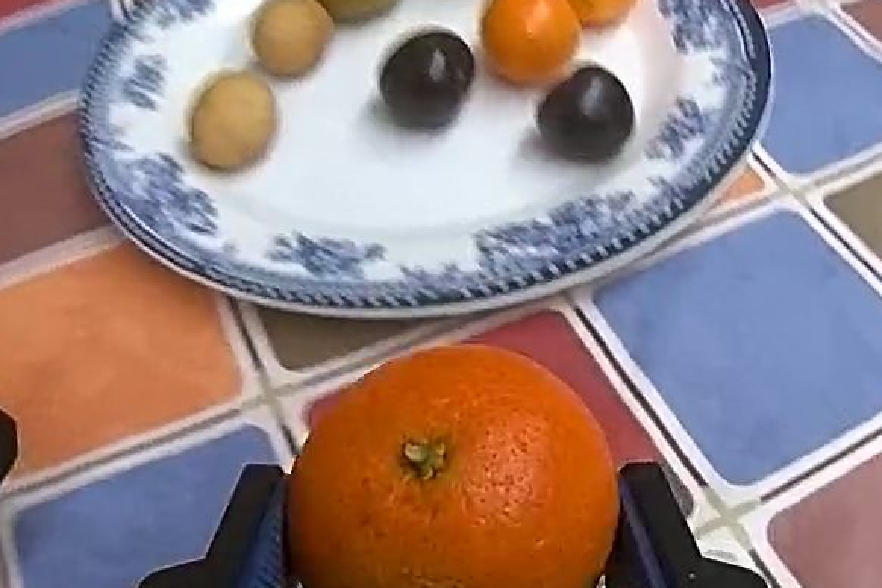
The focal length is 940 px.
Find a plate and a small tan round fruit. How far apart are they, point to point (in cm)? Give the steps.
Plate: at (364, 215), depth ≈ 25.3 cm
Small tan round fruit: at (229, 120), depth ≈ 25.8 cm
Difference in the image plane ≈ 4.8 cm
Depth difference = 25.8 − 25.3 = 0.5 cm
Distance = √(difference in the image plane² + depth difference²) = √(4.8² + 0.5²) = 4.8 cm
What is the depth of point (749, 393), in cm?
21.0
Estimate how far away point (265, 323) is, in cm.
23.5
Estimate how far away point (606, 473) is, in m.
0.109
